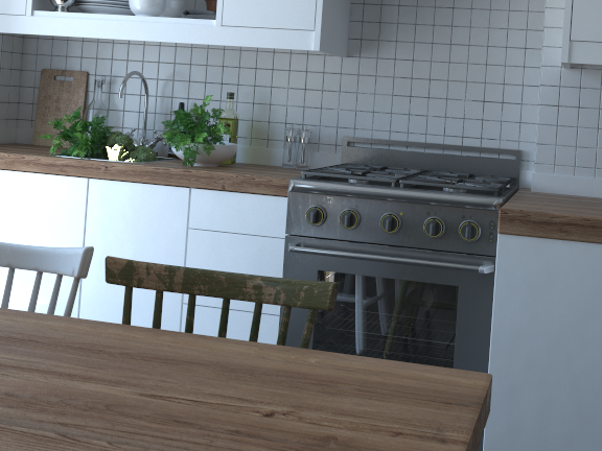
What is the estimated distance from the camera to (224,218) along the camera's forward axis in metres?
3.28

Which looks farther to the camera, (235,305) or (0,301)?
(0,301)

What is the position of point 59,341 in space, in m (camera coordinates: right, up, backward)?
(-0.41, -0.19, -1.64)

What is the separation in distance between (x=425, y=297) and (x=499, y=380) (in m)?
0.36

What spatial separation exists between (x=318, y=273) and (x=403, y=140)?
2.58 ft

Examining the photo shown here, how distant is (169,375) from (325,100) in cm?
228

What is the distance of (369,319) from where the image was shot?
300cm

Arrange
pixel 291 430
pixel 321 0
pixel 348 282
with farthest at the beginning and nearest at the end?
pixel 321 0 > pixel 348 282 > pixel 291 430

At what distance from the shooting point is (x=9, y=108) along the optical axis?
13.1 ft

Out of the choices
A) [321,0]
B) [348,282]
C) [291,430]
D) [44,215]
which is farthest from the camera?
[44,215]

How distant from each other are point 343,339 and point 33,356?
62.6 inches

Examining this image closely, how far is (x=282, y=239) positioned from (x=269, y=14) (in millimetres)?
811

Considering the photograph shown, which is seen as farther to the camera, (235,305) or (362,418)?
(235,305)

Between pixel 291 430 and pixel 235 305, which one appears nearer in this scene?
pixel 291 430

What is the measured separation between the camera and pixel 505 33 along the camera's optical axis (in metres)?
3.40

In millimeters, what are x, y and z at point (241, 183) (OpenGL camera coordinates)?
(-204, 149, -3234)

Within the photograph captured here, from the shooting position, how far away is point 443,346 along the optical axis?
116 inches

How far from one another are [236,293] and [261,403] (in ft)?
1.47

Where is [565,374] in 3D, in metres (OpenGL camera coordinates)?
(0.76, -0.42, -2.65)

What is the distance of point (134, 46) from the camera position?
3.87 m

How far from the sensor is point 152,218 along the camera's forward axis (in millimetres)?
3359

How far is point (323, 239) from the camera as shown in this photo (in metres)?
3.02

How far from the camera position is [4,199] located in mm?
3532
